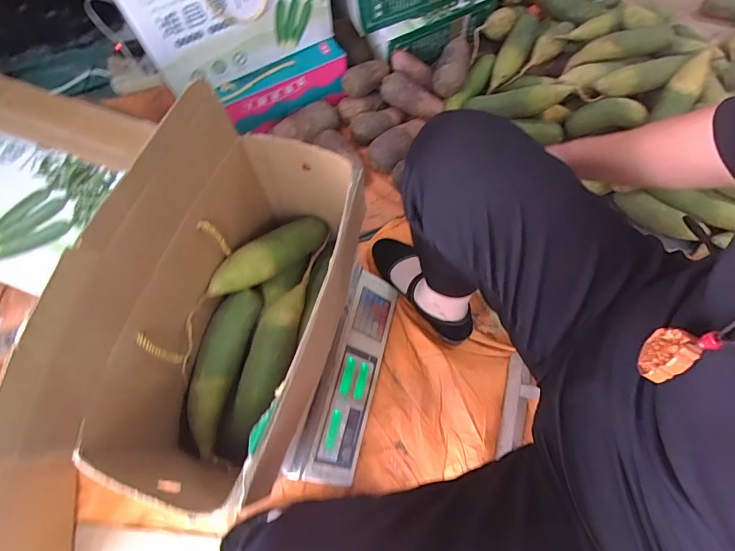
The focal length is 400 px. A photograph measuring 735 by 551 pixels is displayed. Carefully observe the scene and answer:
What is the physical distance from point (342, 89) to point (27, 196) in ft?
2.041

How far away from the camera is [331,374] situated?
0.640m

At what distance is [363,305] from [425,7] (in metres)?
0.668

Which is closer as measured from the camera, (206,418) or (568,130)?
(206,418)

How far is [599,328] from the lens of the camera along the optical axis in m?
0.374

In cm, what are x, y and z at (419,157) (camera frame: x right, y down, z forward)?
(5.0, -11.4, 38.3)

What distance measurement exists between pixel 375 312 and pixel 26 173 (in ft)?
1.831

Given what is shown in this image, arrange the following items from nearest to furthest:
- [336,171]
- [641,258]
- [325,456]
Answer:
[641,258]
[336,171]
[325,456]

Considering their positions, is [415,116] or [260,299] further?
[415,116]

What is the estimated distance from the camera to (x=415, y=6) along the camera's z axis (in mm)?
839

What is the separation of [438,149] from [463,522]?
31.0 centimetres

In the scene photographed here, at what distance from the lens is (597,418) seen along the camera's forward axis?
331mm

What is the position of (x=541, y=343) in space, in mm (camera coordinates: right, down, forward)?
(183, 71, 429)

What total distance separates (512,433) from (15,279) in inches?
29.35

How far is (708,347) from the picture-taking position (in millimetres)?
225

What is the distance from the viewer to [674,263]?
0.431m

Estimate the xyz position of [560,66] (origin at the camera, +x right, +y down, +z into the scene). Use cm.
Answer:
(43.9, -47.9, 89.6)

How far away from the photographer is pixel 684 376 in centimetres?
24.2

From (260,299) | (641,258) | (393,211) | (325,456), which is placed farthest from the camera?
(393,211)

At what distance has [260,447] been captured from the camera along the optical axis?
1.146 feet

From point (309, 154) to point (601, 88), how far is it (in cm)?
67.4

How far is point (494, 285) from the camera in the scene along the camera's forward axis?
41.8cm

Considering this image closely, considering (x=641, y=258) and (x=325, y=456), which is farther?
(x=325, y=456)
